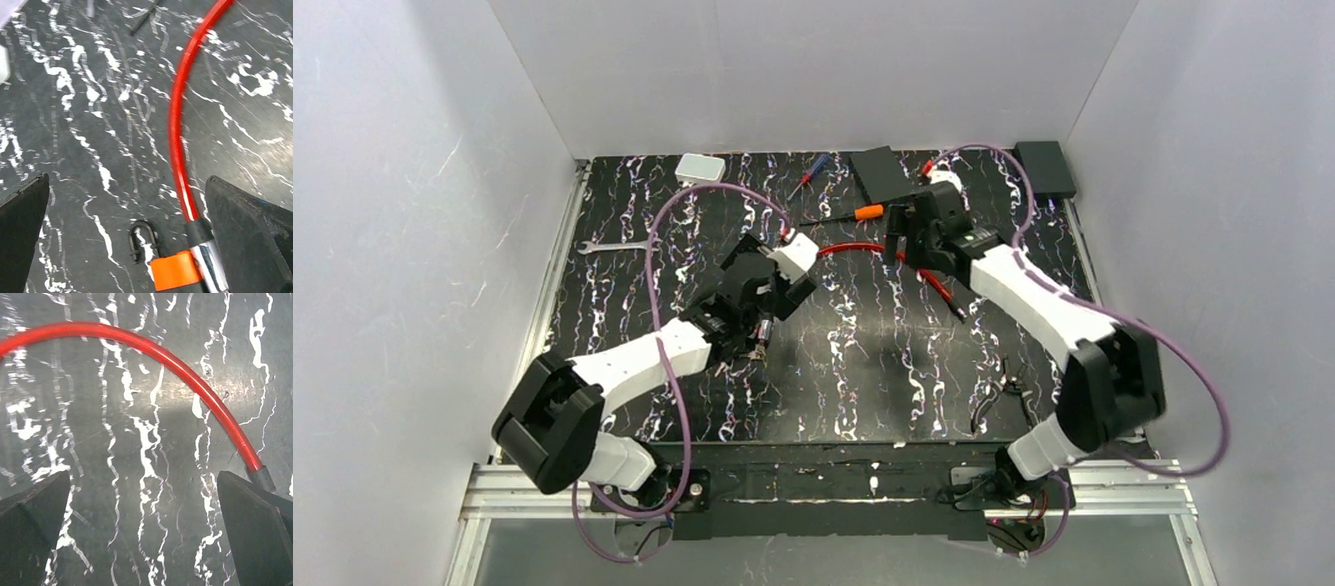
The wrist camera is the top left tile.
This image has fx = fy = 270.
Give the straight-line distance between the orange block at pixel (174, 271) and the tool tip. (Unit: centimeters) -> Roughly 13.0 cm.
